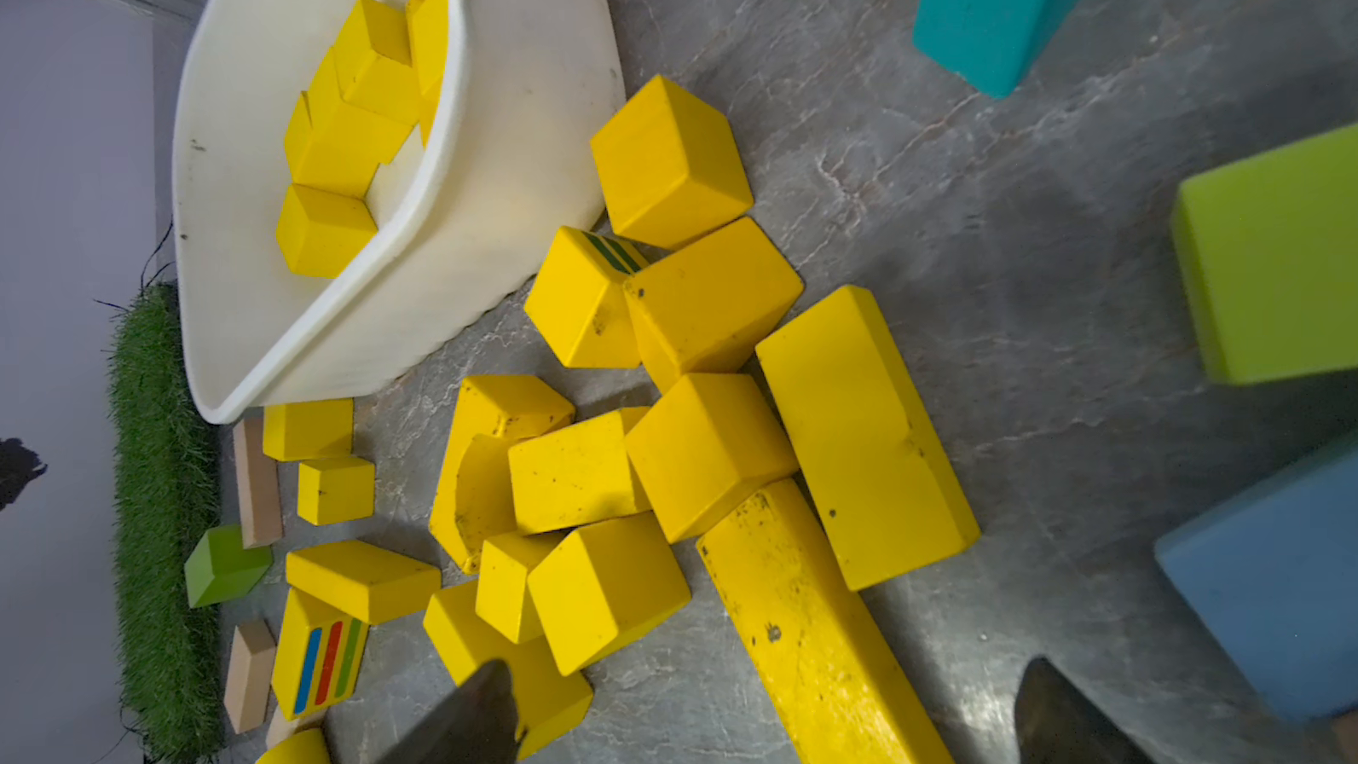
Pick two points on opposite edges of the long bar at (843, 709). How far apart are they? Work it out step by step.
Physical size ≈ 3.2 cm
Edges: (791, 740), (905, 674)
Size in pixels = sqrt((905 - 791)^2 + (740 - 674)^2) = 132 px
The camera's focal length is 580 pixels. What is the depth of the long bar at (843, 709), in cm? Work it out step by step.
Depth = focal length * physical size / size in pixels = 580 * 3.2 / 132 = 14.1 cm
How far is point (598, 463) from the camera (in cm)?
18.0
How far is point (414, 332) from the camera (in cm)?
21.8
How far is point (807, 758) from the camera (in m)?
0.138
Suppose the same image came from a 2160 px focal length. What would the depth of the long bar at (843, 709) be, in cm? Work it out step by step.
Depth = focal length * physical size / size in pixels = 2160 * 3.2 / 132 = 52.4 cm
